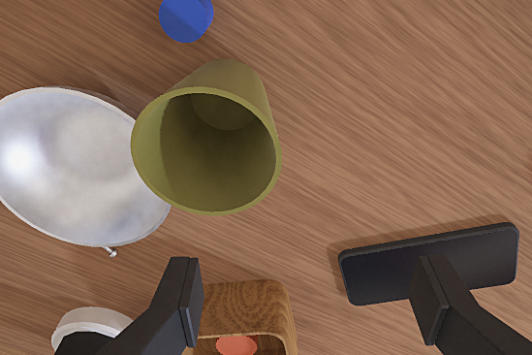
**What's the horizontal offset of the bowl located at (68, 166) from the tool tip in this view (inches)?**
left by 6.5 inches

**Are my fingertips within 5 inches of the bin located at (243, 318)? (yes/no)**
no

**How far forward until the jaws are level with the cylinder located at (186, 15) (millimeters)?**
140 millimeters

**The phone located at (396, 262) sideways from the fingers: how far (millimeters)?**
right by 98 millimeters

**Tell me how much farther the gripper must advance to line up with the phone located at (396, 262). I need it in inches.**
5.7 inches

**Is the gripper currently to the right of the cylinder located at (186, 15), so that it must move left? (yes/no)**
yes

